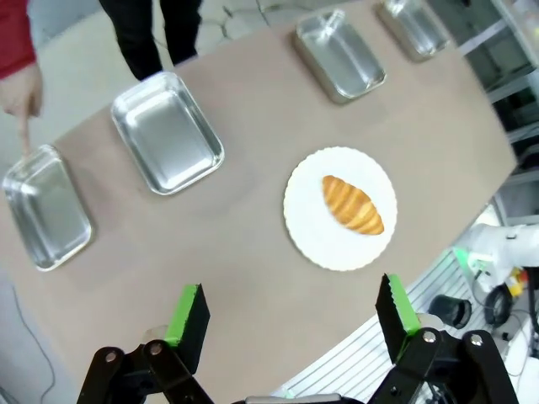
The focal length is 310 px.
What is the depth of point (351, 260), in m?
0.53
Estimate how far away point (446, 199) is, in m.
0.61
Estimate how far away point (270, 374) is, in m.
0.50
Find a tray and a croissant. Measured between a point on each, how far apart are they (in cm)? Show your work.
Tray: pixel (171, 140), depth: about 49.2 cm
Croissant: pixel (350, 205), depth: about 50.7 cm
Difference across the image: about 32.3 cm
Depth difference = 50.7 - 49.2 = 1.5 cm
Straight-line distance = sqrt(difference across the image^2 + depth difference^2) = sqrt(32.3^2 + 1.5^2) = 32.3 cm
